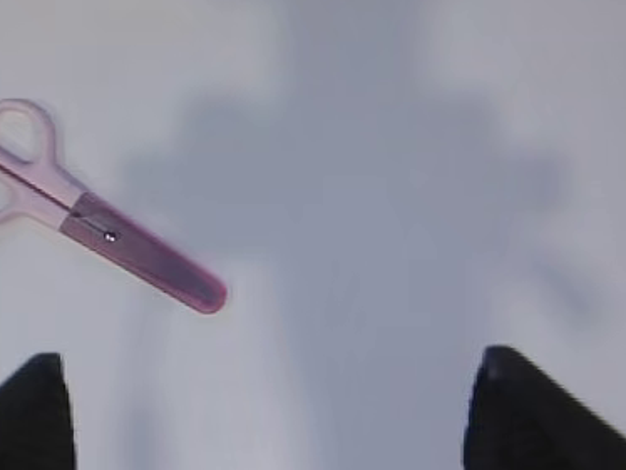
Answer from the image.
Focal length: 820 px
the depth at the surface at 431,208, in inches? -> I'd estimate 12.5 inches.
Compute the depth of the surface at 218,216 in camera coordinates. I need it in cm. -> I'd say 31.8 centimeters.
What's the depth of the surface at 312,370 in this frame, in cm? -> Estimated at 31.4 centimeters.
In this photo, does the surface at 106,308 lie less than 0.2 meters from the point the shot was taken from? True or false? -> False.
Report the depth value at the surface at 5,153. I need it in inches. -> Roughly 12.6 inches.
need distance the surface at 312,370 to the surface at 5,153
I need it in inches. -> Straight line: 5.8 inches.
